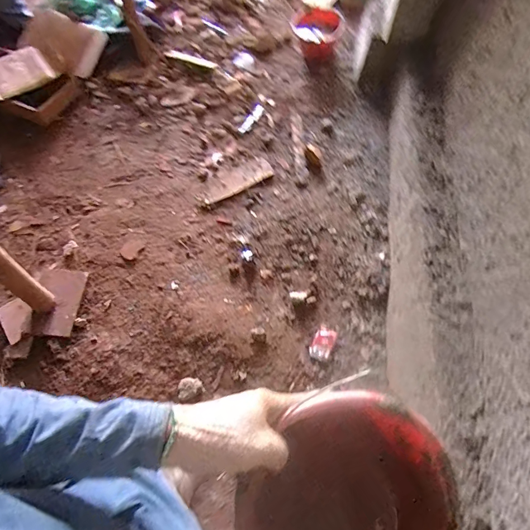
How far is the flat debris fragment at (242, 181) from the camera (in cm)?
165.9
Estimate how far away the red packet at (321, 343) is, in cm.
140.1
